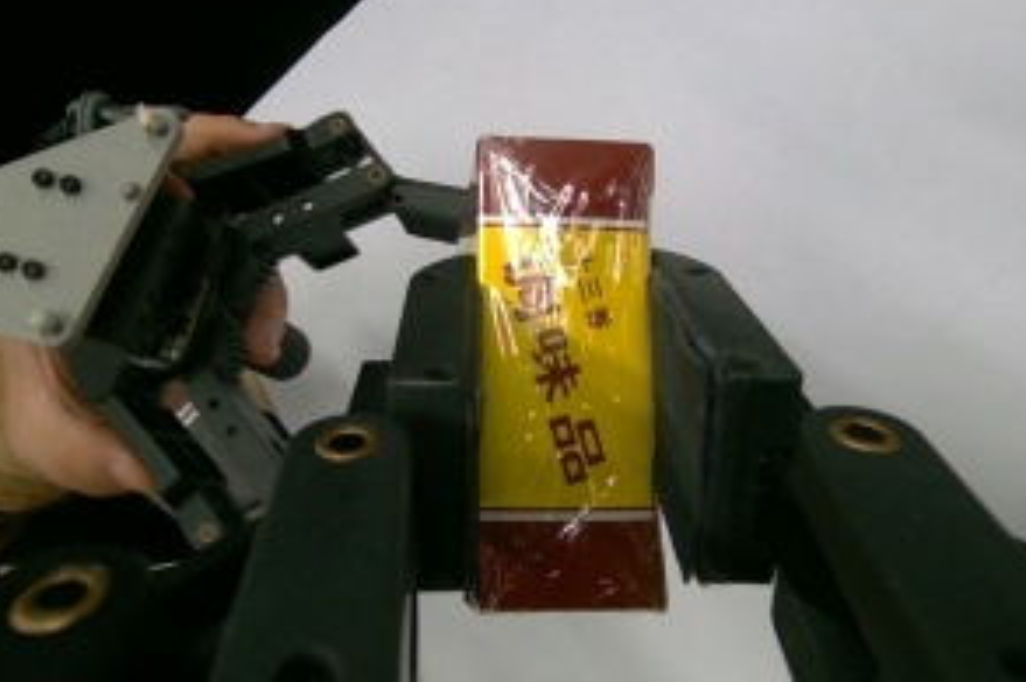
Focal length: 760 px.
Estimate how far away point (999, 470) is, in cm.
23.5
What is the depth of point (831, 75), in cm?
33.5
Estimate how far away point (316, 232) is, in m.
0.237
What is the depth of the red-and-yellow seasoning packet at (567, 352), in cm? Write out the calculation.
Real size ≈ 6.0 cm
Endpoints: (567, 141), (567, 606)
Size in the image = 606 - 141 = 465 px
Distance from the camera = focal length * real size / size in the image = 760 * 6.0 / 465 = 9.8 cm
